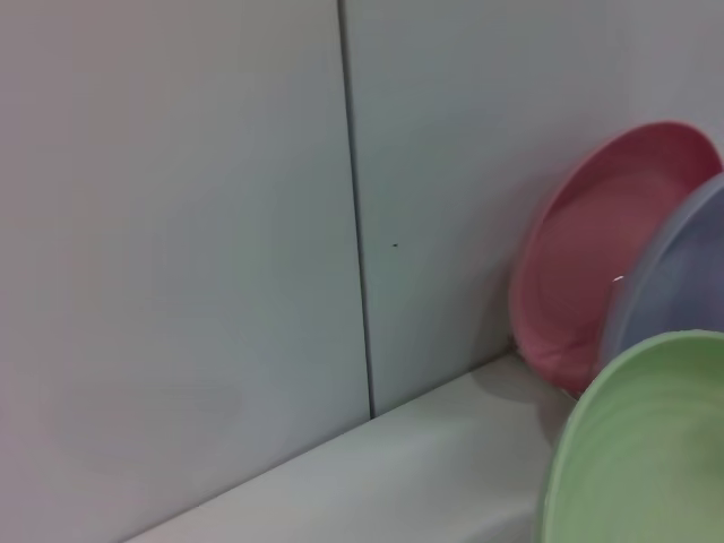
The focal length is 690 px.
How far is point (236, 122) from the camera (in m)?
0.346
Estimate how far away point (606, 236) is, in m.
0.491
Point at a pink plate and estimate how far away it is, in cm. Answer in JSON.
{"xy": [598, 250], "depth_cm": 49.2}
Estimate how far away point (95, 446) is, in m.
0.387
